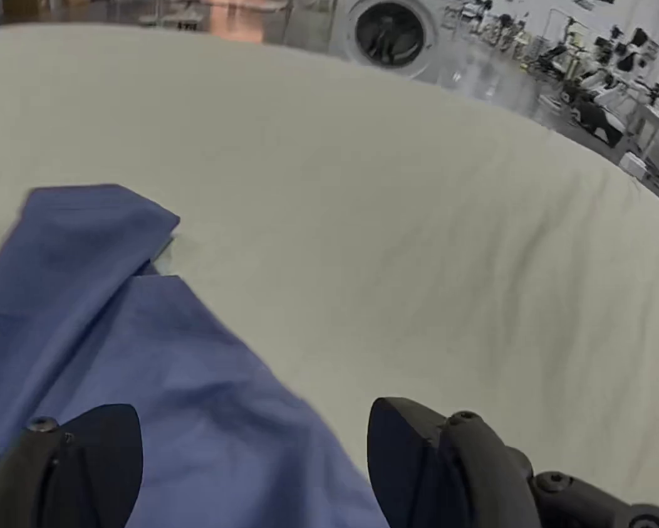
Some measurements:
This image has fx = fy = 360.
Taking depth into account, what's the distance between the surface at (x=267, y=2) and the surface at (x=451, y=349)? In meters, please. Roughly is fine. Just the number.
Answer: 5.57
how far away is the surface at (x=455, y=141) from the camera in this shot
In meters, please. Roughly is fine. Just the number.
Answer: 0.44
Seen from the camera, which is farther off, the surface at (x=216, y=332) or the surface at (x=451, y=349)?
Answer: surface at (x=451, y=349)
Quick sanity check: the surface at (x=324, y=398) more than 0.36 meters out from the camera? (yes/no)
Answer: no
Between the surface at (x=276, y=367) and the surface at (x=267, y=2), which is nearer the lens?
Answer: surface at (x=276, y=367)
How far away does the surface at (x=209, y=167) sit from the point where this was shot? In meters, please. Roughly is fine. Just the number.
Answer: 0.28
